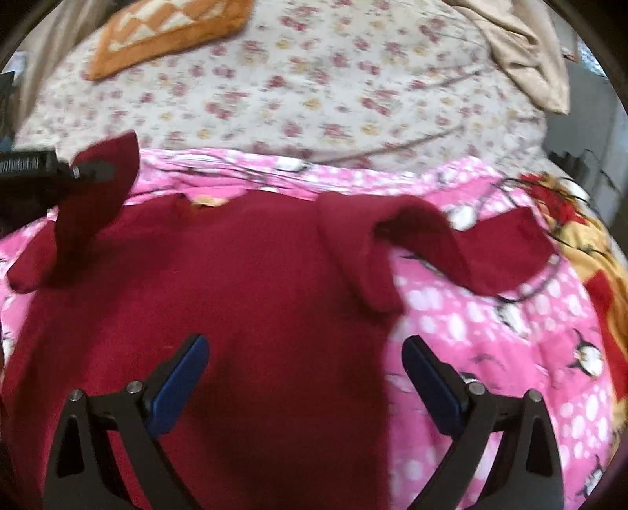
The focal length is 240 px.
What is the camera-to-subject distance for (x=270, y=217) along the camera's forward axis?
10.08 inches

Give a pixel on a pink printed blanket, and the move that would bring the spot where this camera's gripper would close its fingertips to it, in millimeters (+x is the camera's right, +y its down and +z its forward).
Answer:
(490, 337), offset (150, 19, 15)

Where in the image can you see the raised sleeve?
[123,162]

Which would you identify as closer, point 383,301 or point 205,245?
point 383,301

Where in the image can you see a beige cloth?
(526, 51)

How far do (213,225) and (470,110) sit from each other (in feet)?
1.574

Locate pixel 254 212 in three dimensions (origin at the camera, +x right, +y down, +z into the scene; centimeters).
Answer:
(-5.5, -6.4, 26.3)

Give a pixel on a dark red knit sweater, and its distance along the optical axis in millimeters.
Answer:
[251,283], 179 millimeters

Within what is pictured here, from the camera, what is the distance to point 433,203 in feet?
0.962

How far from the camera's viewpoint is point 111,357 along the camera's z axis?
121mm

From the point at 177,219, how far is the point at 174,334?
0.167 meters

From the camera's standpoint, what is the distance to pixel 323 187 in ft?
1.052

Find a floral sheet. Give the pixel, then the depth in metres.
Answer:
[334,90], 0.311 metres

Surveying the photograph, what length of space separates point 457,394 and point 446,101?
0.468m

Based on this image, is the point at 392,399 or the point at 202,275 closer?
the point at 392,399

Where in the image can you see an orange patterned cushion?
[169,31]

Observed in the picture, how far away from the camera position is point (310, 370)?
130 mm

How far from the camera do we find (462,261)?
0.166m

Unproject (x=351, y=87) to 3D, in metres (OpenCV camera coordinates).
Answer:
(0.080, -0.302, 0.311)

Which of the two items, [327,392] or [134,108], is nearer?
[327,392]

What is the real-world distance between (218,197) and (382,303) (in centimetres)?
25.9

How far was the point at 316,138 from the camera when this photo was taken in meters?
0.315

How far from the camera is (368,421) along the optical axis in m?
0.108
